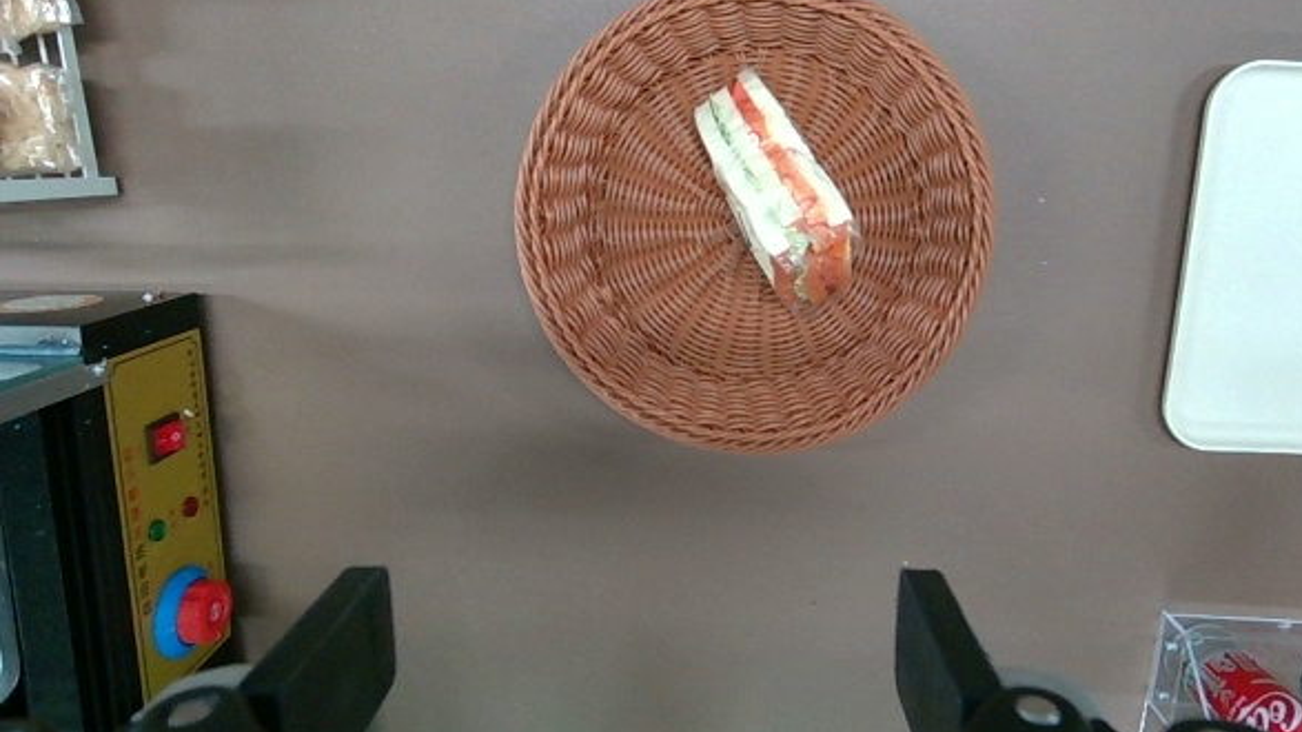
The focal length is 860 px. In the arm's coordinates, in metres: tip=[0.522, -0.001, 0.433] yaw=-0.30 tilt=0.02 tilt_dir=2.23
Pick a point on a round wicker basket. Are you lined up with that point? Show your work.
Round wicker basket: pixel (599, 273)
Spot straight below the gripper: (704, 288)
Gap right in the image ≈ -0.070 m
Gap up in the image ≈ 0.011 m
Image right, in the arm's axes = (cos(yaw), sin(yaw)) = (cos(-0.30), sin(-0.30)) = (0.955, -0.296)
Image up, in the arm's axes = (-sin(yaw), cos(yaw)) = (0.296, 0.955)
Move = gap right × image right + gap up × image up = -0.070 × (0.955, -0.296) + 0.011 × (0.296, 0.955) = (-0.064, 0.031) m
Target = tip + move = (0.522, -0.001) + (-0.064, 0.031) = (0.458, 0.030) m
Distance to move = √((-0.064)² + 0.031²) = 0.071 m
Lined up (within 0.02 m)? 0.071 ≥ 0.02, so no
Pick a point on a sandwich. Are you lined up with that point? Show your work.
Sandwich: pixel (775, 185)
Spot straight below the gripper: (704, 288)
Gap right in the image ≈ 0.041 m
Gap up in the image ≈ 0.069 m
Image right, in the arm's axes = (cos(yaw), sin(yaw)) = (cos(-0.30), sin(-0.30)) = (0.955, -0.296)
Image up, in the arm's axes = (-sin(yaw), cos(yaw)) = (0.296, 0.955)
Move = gap right × image right + gap up × image up = 0.041 × (0.955, -0.296) + 0.069 × (0.296, 0.955) = (0.060, 0.054) m
Target = tip + move = (0.522, -0.001) + (0.060, 0.054) = (0.582, 0.053) m
Distance to move = √(0.060² + 0.054²) = 0.081 m
Lined up (within 0.02 m)? 0.081 ≥ 0.02, so no
